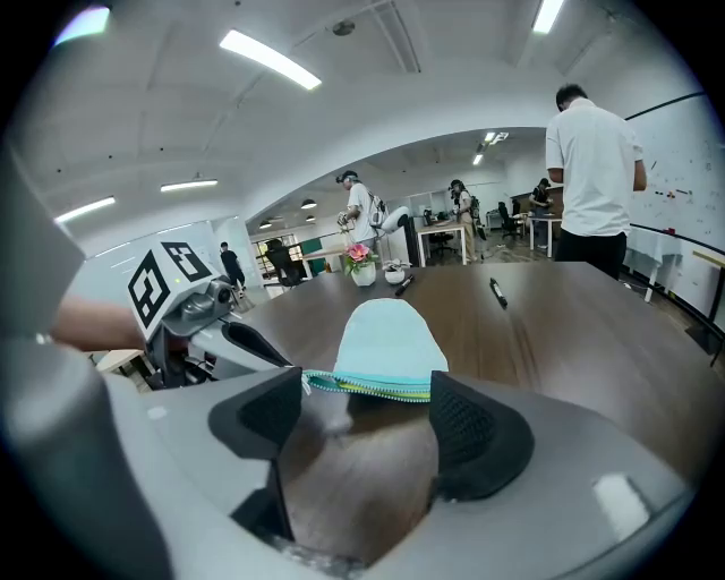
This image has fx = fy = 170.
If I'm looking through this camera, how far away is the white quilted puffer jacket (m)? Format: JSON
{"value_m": null}

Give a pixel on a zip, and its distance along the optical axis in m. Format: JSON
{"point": [368, 385], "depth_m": 0.17}

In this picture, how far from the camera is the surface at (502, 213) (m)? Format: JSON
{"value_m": 3.74}

